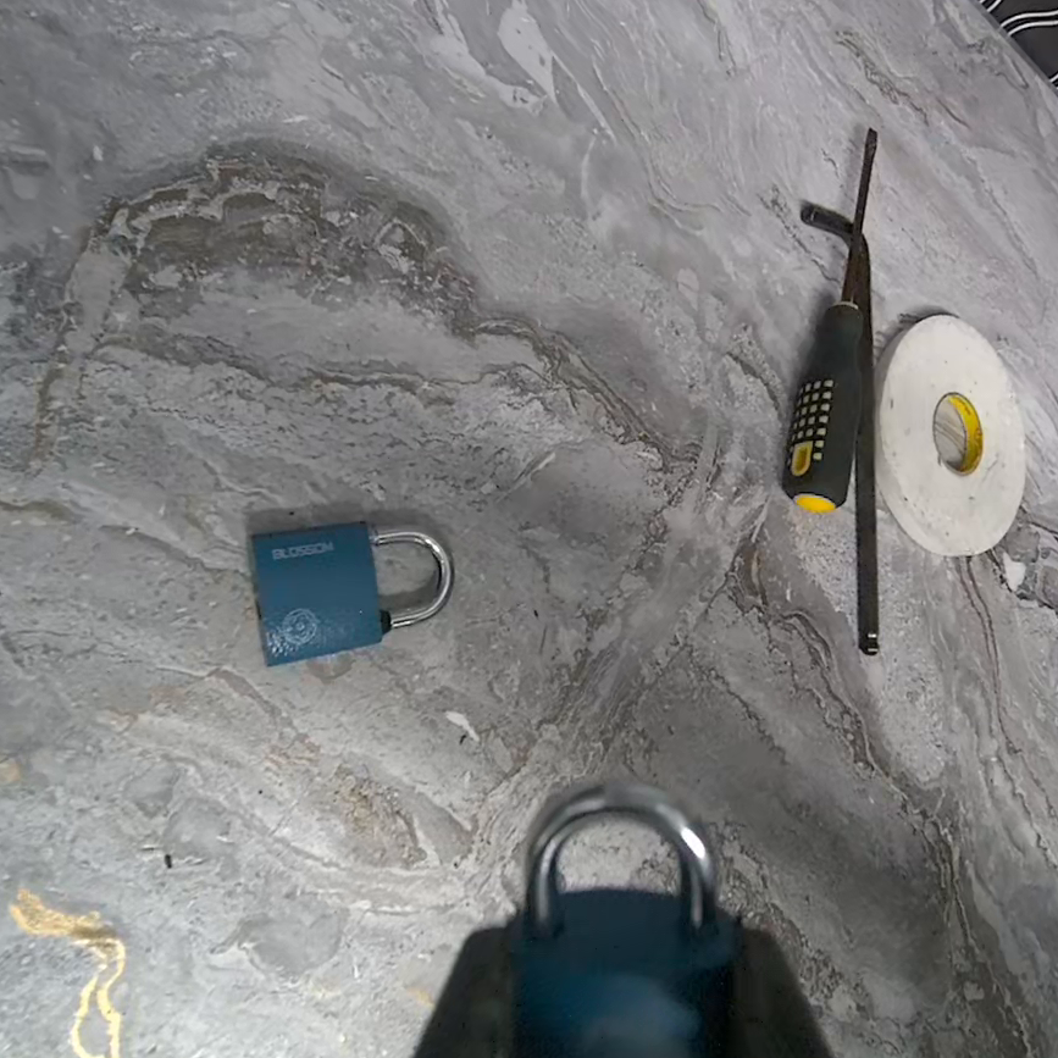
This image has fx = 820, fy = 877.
[INFO] viewer distance to the blue padlock at pixel [310, 566] (cm): 24.9
[INFO] range to the tape roll (cm): 44.1
[INFO] the blue padlock at pixel [310, 566] end-to-end length (cm): 6.5
